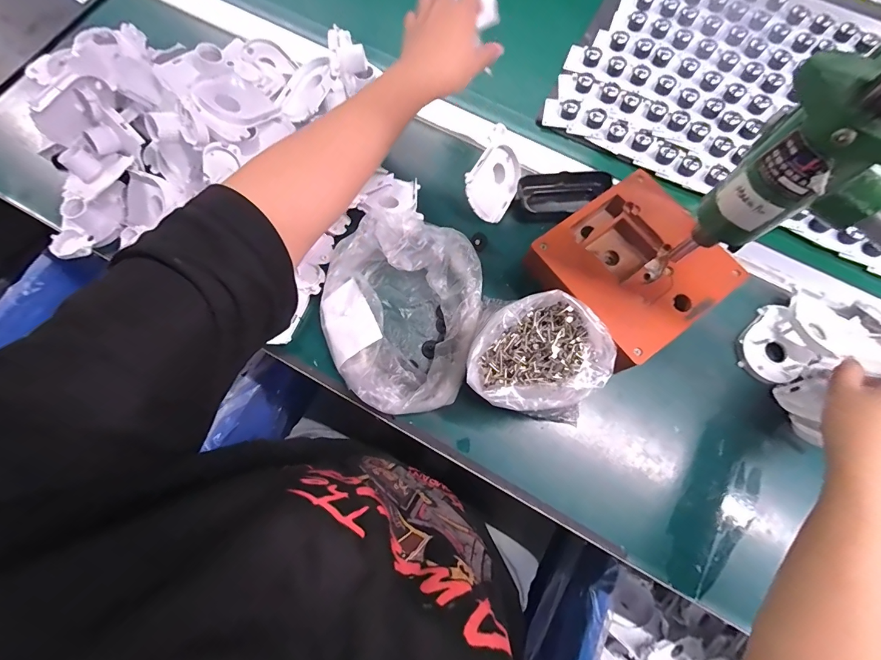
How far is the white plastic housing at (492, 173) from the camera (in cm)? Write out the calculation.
Opposite edges: (501, 124), (493, 223)
Actual size ≈ 11.7 cm
Apparent size = √((501 - 493)² + (223 - 124)²) = 99 px
Focal length ≈ 380 px
Distance from the camera = focal length · actual size / apparent size = 380 · 11.7 / 99 = 44.9 cm
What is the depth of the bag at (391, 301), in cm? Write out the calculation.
Opposite edges: (400, 213), (400, 415)
Actual size ≈ 20.9 cm
Apparent size = 415 - 213 = 202 px
Distance from the camera = focal length · actual size / apparent size = 380 · 20.9 / 202 = 39.3 cm
